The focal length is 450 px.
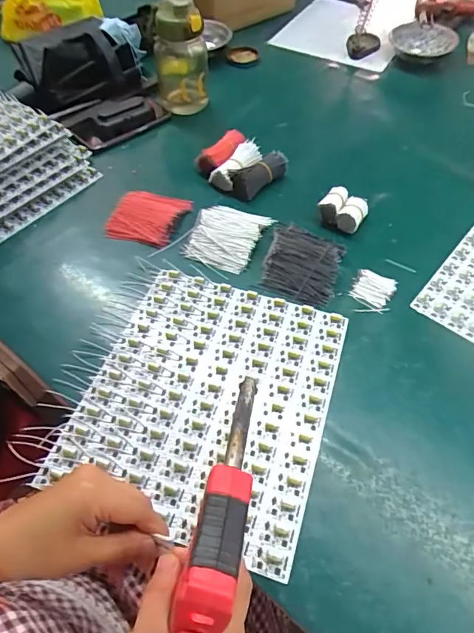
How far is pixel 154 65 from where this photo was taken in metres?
0.869

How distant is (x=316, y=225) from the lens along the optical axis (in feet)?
2.144

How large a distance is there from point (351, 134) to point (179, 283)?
16.71 inches

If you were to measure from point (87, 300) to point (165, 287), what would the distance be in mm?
97

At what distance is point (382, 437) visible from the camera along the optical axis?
45.8cm

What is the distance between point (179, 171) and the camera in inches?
29.53

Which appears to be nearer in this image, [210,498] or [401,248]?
[210,498]

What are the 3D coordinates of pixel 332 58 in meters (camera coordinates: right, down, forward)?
(0.195, -0.527, 0.921)

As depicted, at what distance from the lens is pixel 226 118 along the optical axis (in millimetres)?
821

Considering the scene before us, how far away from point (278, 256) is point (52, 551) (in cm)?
41.0

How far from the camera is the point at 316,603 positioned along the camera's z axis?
1.212 feet

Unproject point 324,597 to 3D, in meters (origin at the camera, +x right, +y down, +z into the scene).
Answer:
(0.072, 0.232, 0.373)

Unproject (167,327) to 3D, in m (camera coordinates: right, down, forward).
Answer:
(-0.082, 0.013, 0.528)

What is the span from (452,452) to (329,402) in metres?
0.128

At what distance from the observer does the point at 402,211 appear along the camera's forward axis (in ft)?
2.178

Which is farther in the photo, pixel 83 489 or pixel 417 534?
pixel 417 534

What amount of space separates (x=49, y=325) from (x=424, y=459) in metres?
0.438

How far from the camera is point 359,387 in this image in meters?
0.492

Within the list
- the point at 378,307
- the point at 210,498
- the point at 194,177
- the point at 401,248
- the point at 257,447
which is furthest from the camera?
the point at 194,177

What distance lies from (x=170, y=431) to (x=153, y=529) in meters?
0.131

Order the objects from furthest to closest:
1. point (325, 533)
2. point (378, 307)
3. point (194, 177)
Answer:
point (194, 177) → point (378, 307) → point (325, 533)

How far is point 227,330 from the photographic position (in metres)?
0.528

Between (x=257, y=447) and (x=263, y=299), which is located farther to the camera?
(x=263, y=299)
